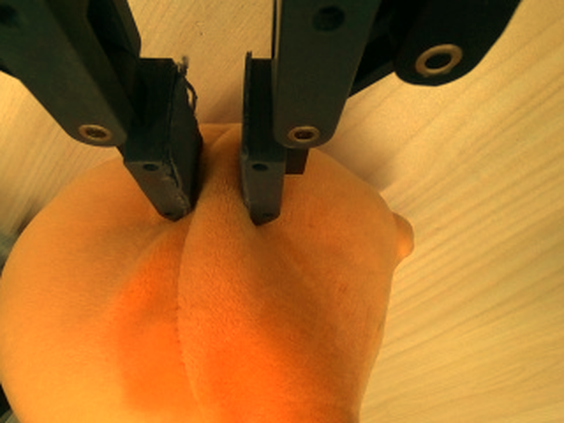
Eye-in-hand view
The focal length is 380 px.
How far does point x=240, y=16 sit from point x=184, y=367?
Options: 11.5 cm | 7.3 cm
11.5 cm
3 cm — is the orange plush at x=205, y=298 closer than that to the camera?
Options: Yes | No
No
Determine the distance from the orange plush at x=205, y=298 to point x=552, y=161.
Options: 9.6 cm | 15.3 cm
15.3 cm
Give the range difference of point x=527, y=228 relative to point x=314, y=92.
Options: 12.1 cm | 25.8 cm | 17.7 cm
12.1 cm
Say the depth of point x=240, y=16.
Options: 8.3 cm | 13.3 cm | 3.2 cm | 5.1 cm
13.3 cm
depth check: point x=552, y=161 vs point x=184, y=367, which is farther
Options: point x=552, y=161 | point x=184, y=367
point x=552, y=161
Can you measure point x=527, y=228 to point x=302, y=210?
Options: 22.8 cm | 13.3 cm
13.3 cm
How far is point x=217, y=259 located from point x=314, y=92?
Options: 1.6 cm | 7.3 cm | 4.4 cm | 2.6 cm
4.4 cm
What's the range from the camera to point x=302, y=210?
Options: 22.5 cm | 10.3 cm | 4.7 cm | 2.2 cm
10.3 cm
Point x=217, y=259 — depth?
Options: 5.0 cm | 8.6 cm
8.6 cm
